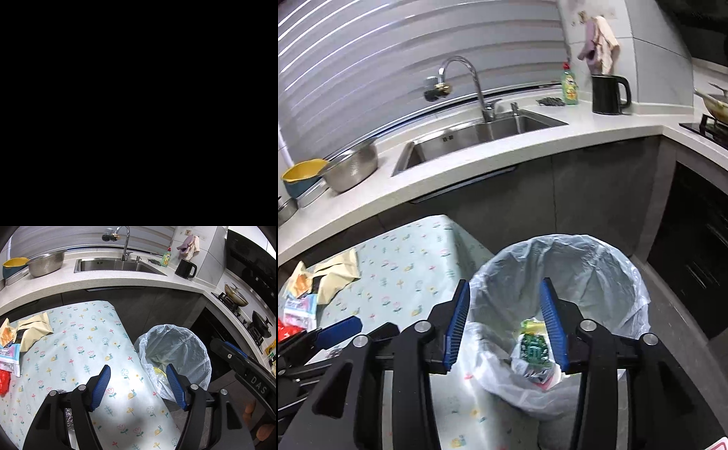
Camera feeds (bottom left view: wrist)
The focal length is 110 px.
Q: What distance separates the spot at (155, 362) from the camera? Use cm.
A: 53.9 cm
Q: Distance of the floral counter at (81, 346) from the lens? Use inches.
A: 9.5 in
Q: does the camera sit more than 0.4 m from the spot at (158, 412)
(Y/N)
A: N
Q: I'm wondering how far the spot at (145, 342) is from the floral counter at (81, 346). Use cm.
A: 16.7 cm
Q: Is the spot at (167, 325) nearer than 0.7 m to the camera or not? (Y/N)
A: Y
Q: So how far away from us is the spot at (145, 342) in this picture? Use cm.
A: 29.0 cm
